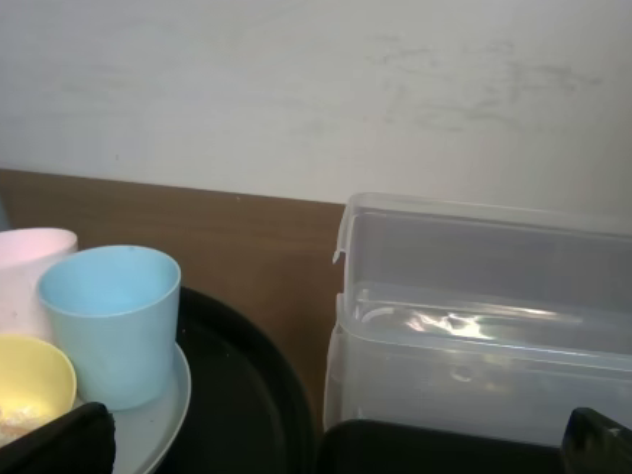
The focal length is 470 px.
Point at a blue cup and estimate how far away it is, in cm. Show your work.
Pixel: (110, 288)
Edge pixels: (96, 249), (152, 398)
Apparent size = sqrt((152 - 96)^2 + (398 - 249)^2) = 159 px
Physical size: about 9.8 cm
Distance = focal length * physical size / apparent size = 470 * 9.8 / 159 = 29.0 cm
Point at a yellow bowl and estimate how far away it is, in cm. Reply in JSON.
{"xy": [7, 372], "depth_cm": 27.1}
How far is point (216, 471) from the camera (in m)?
0.269
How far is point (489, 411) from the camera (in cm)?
24.6
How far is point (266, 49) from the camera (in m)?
0.546
